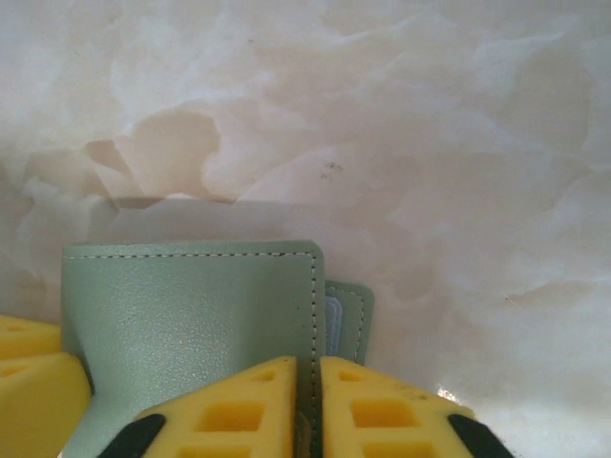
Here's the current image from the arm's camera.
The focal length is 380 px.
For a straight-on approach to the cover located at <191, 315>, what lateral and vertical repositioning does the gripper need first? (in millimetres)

left: 29mm and up: 13mm

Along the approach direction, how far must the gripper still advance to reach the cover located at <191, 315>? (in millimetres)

7mm

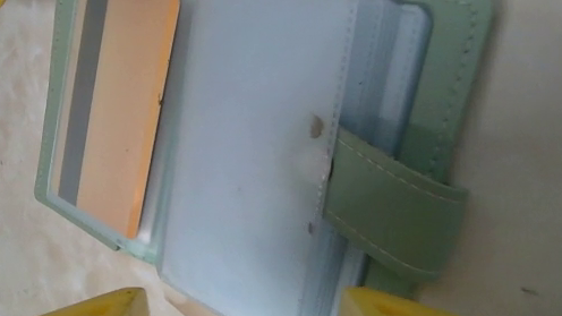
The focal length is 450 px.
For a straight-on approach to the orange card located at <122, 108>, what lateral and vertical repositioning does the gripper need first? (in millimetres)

left: 43mm and up: 13mm

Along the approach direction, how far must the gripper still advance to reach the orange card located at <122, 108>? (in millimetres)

81mm

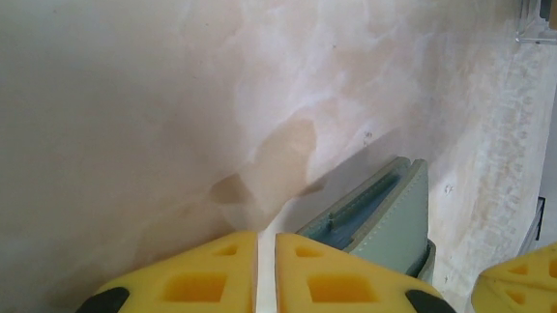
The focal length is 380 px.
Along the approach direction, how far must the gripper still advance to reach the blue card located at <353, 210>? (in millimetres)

32mm

